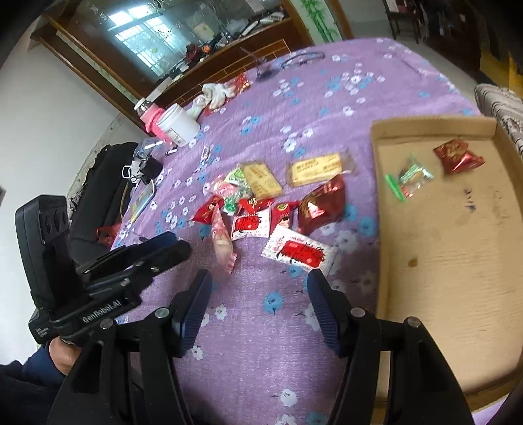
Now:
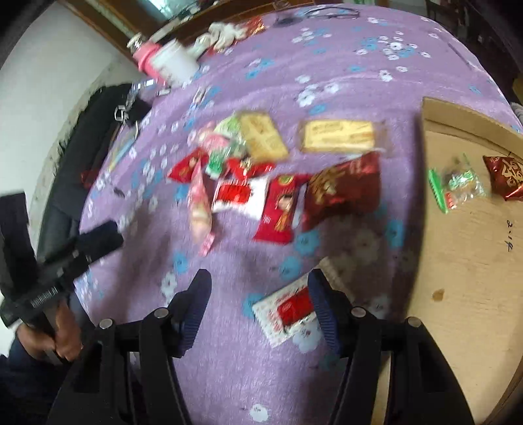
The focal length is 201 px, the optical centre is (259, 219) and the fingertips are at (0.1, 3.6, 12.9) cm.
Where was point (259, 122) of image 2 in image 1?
[258, 170]
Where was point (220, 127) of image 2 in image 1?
[228, 178]
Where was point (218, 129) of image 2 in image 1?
[227, 179]
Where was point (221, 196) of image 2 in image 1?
[237, 227]
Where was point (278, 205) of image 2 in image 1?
[280, 225]
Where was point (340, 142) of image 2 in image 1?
[317, 173]
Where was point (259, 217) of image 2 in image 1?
[267, 237]
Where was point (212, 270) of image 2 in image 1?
[236, 283]
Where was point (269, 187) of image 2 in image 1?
[271, 214]
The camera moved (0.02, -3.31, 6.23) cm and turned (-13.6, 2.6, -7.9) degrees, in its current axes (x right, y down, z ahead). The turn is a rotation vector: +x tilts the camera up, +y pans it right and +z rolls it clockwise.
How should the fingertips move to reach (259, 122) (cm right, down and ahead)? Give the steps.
Same point in image 1: (258, 170)
Lens distortion: small
With the camera's turn undone = (258, 170) rotated by (13.6, -2.6, 7.9) degrees = (259, 115)
Parallax in y = 115 - 122 = -7 px, too small to triangulate
Depth by eye ≈ 19.7 cm
Right of the camera ≈ -0.1 cm
Down from the camera ≈ -10.3 cm
From the fingertips = (right, down, depth) - fingertips = (-0.1, -10.3, 19.7) - (0.1, 3.6, 12.9) = (-0.2, -13.9, 6.8) cm
Between the fingers? no
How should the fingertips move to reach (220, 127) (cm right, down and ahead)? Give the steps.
Same point in image 1: (228, 178)
Lens distortion: small
With the camera's turn undone = (228, 178) rotated by (13.6, -2.6, 7.9) degrees = (226, 119)
Parallax in y = 119 - 127 = -8 px, too small to triangulate
Depth by eye ≈ 22.0 cm
Right of the camera ≈ -4.8 cm
Down from the camera ≈ -11.0 cm
From the fingertips = (right, down, depth) - fingertips = (-4.8, -11.0, 22.0) - (0.1, 3.6, 12.9) = (-4.9, -14.6, 9.1) cm
Between the fingers? no
